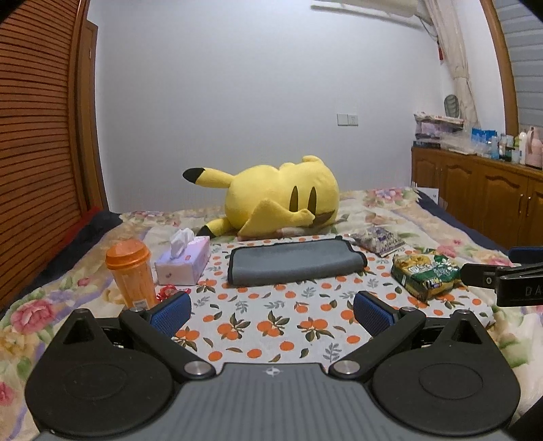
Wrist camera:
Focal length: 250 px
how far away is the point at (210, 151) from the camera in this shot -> approximately 1.743 m
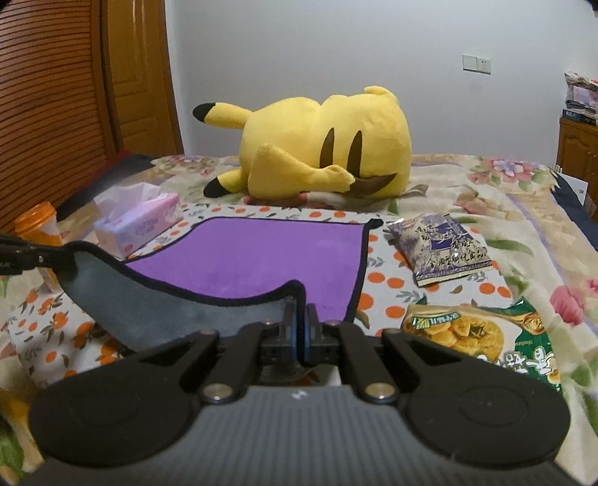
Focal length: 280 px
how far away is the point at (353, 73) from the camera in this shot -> approximately 1.309 m
